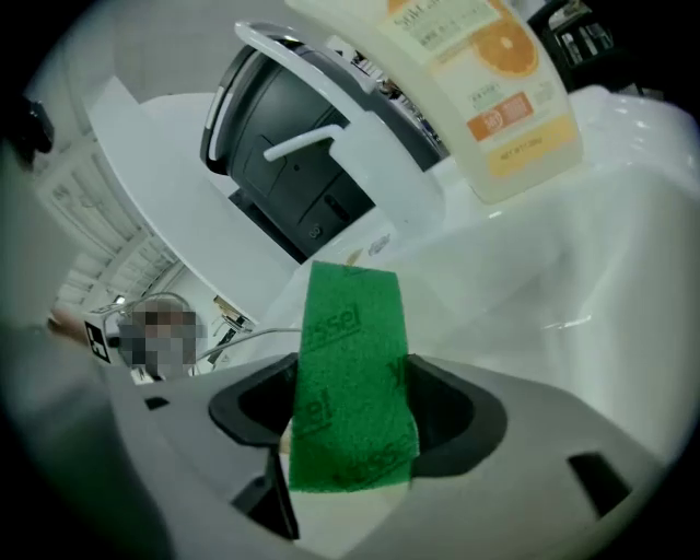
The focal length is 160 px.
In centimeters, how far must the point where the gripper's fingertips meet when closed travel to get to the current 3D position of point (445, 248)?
12.2

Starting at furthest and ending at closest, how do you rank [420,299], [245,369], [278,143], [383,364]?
1. [278,143]
2. [420,299]
3. [383,364]
4. [245,369]

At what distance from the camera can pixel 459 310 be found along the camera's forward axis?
0.17 metres

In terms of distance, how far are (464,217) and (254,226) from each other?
578 mm

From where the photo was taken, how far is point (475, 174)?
0.09 metres

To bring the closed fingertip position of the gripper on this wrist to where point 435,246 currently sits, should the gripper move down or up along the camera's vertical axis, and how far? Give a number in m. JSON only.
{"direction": "up", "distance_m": 0.079}

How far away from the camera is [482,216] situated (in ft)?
0.35

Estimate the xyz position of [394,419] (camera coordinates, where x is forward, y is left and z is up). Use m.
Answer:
(0.080, -0.027, -0.089)

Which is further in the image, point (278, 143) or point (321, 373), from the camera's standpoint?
point (278, 143)

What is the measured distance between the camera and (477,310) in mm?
154

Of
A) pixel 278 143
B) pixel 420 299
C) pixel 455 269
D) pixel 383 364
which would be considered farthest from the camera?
pixel 278 143

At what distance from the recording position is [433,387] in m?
0.07

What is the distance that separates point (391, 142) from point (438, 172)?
9.1 centimetres

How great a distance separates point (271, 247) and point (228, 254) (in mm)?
142

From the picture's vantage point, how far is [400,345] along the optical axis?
0.10 meters

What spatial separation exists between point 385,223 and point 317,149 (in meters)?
0.29

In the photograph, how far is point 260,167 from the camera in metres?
0.40

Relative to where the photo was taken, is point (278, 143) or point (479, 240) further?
point (278, 143)

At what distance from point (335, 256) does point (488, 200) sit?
0.26 meters

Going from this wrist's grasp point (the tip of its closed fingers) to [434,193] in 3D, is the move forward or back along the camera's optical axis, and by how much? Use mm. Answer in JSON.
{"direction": "forward", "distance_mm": 26}

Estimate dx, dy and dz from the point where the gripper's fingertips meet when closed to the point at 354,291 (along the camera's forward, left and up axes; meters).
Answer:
(0.004, -0.010, 0.042)

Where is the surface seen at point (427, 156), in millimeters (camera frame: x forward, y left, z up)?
(323, -181, 281)

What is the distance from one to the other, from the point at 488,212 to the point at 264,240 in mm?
575

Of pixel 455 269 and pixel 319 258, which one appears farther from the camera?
pixel 319 258

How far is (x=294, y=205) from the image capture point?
0.46 m

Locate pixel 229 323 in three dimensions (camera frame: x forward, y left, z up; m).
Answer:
(0.767, 0.669, -0.266)

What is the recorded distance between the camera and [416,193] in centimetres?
12.8
